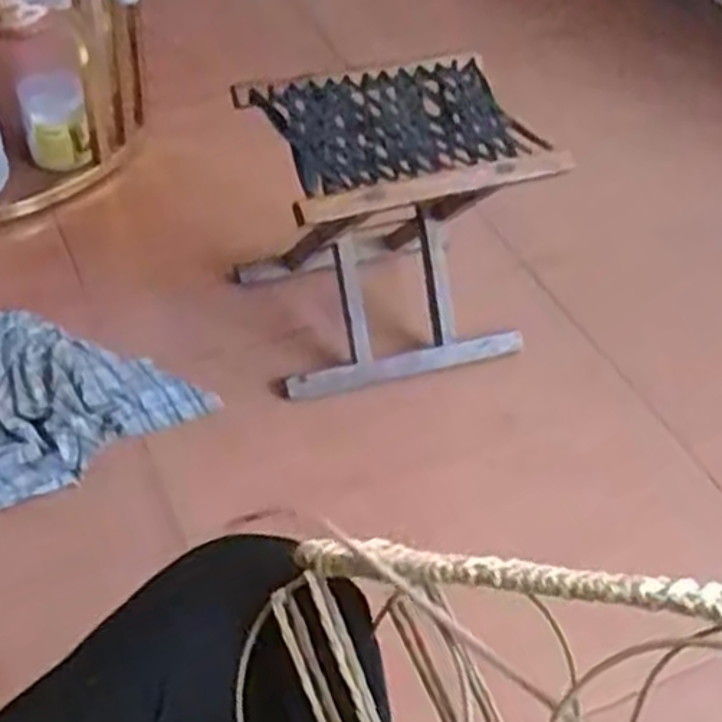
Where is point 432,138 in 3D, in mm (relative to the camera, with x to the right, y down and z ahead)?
(80, -252, 1108)

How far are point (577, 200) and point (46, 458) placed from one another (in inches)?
38.75

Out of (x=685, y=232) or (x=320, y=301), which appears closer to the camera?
(x=320, y=301)

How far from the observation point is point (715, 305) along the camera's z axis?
1507mm

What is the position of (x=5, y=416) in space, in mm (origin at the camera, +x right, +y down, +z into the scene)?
(-411, 64, 1093)

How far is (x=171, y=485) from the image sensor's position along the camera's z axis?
1.12m

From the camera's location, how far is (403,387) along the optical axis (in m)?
1.20

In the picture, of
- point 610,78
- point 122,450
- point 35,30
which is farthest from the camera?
point 610,78

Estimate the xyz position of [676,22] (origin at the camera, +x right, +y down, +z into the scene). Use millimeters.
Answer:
(633, -680, 1992)

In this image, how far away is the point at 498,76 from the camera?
2004 mm

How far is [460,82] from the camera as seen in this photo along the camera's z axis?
119.0cm

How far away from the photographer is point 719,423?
4.231 ft

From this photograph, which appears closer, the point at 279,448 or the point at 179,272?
the point at 279,448

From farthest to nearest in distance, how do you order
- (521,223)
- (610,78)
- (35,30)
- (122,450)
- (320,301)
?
(610,78)
(35,30)
(521,223)
(320,301)
(122,450)

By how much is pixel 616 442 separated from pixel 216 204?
621mm

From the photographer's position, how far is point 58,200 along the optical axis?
1403mm

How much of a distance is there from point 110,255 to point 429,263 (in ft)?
1.49

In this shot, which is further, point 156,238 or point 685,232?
point 685,232

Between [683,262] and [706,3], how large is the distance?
0.69 metres

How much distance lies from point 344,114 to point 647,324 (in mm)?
572

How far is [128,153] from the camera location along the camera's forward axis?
1435 mm

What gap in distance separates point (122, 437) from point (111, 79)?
658 millimetres

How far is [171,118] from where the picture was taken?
1.45 metres
